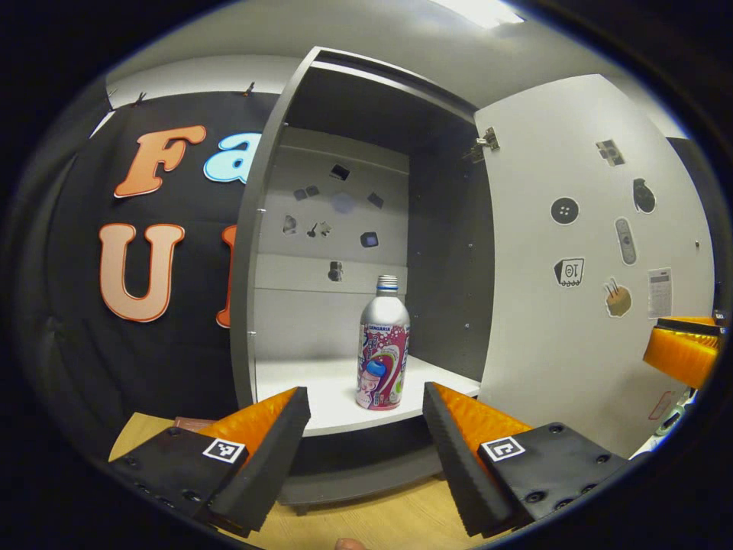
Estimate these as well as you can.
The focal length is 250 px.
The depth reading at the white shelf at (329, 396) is 31.0cm.
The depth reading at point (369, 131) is 50.4cm.
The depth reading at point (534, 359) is 26.0cm.
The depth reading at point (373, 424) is 25.1cm.
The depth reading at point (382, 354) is 27.8cm.
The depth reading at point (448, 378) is 38.7cm.
